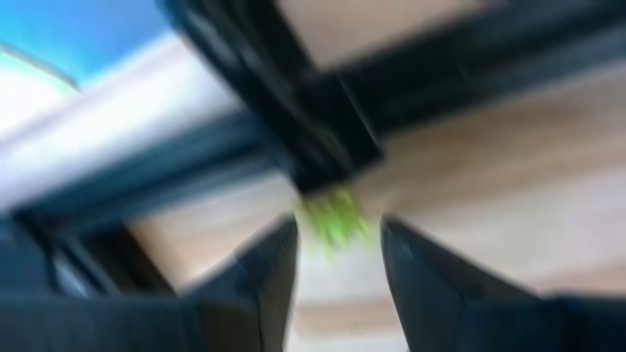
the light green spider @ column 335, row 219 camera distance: 11.4 centimetres.
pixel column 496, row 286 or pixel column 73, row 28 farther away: Pixel column 73, row 28.
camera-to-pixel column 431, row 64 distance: 6.8 centimetres.
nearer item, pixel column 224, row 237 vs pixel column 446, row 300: Pixel column 446, row 300.
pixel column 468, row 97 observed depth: 7.0 centimetres.
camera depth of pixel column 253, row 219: 12.3 centimetres.
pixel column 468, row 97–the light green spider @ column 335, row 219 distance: 6.1 centimetres.
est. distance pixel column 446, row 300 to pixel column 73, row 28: 13.1 centimetres.
